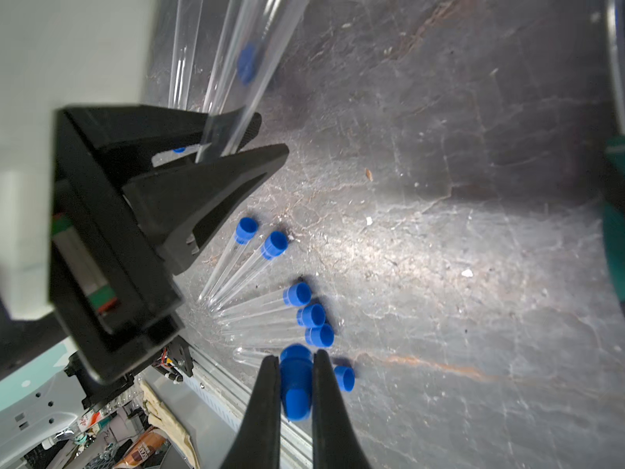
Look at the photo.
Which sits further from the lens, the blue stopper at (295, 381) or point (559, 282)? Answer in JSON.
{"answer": "point (559, 282)"}
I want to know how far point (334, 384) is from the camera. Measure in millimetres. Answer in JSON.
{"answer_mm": 77}
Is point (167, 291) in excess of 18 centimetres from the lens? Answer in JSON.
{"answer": false}
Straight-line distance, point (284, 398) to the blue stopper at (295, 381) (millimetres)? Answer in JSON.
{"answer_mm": 6}
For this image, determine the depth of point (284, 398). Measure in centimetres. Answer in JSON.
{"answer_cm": 8.2}
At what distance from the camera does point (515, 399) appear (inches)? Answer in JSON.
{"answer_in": 5.6}
